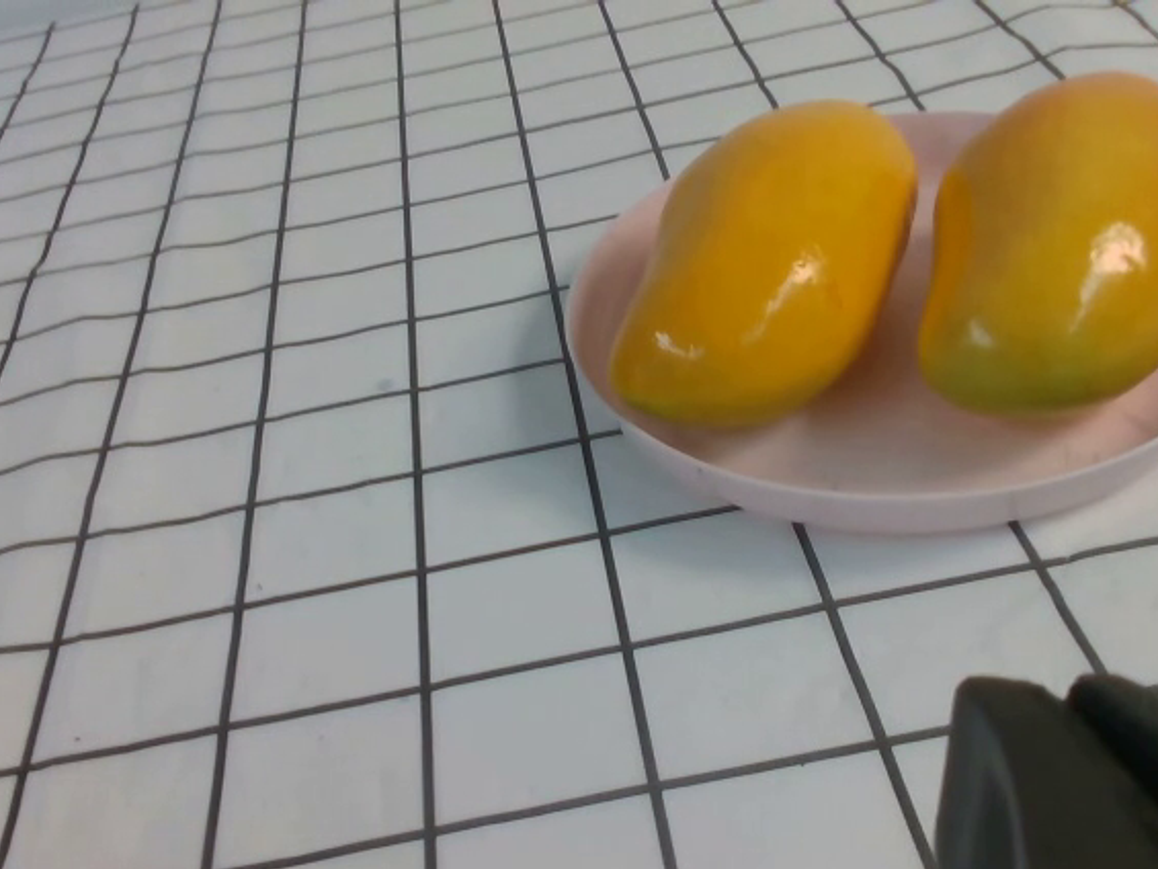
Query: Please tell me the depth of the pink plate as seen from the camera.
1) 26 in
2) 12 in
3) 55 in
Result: 2
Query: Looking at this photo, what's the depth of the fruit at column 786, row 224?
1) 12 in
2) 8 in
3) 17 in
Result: 1
